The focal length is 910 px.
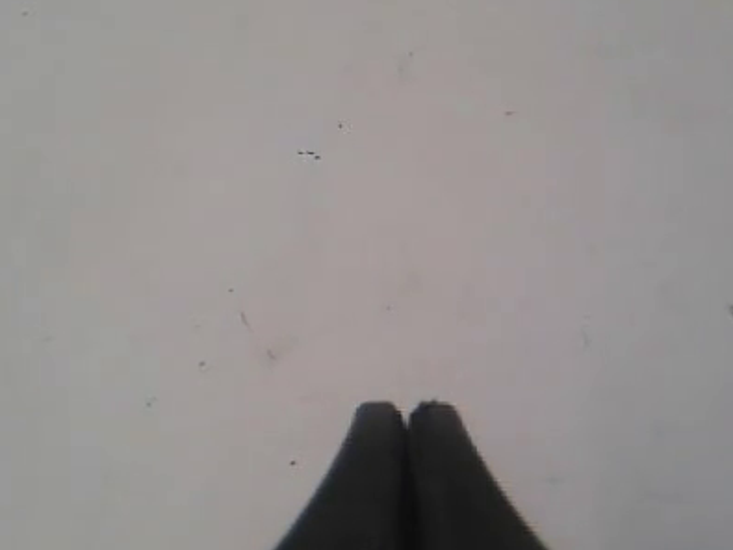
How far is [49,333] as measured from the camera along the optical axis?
28.2cm

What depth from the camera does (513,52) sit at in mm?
326

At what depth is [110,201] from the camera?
0.32 m

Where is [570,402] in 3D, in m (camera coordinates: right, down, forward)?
(0.052, 0.032, 0.234)

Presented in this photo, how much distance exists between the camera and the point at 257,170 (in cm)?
31.2

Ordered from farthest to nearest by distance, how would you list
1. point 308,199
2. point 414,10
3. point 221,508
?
point 414,10 > point 308,199 > point 221,508

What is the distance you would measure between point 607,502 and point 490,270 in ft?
0.25

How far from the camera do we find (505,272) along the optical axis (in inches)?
10.41

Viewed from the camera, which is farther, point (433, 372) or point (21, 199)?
point (21, 199)

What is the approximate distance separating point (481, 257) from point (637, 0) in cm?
13.2

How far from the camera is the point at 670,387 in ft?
0.76

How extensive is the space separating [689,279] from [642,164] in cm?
4.7

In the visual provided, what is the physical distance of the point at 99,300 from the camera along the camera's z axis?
0.29 meters

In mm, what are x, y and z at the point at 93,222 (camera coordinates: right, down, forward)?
(-92, -18, 310)

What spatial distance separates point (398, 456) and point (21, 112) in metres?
0.30

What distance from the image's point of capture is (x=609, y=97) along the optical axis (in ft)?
0.99

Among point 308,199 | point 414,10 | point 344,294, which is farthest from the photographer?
point 414,10

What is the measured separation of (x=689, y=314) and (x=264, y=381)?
11.7cm

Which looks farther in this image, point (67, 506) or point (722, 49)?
point (722, 49)

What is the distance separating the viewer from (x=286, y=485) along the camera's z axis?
0.771 ft

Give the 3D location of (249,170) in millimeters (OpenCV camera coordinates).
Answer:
(-40, -36, 312)

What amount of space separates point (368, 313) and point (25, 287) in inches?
4.49

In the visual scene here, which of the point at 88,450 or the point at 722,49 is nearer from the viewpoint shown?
the point at 88,450
